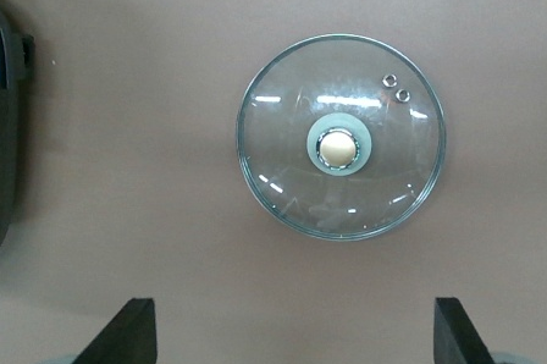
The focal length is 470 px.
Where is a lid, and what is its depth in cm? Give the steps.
Position in the image: (342, 137)
Endpoints: (237, 137), (445, 137)
Span in pixels = 445 − 237 = 208 px
Physical span ≈ 24.0 cm
Depth = focal length × physical span / span in pixels = 470 × 24.0 / 208 = 54.2 cm
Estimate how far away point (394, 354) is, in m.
0.597
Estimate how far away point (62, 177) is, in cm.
58.1
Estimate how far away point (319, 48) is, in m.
0.532
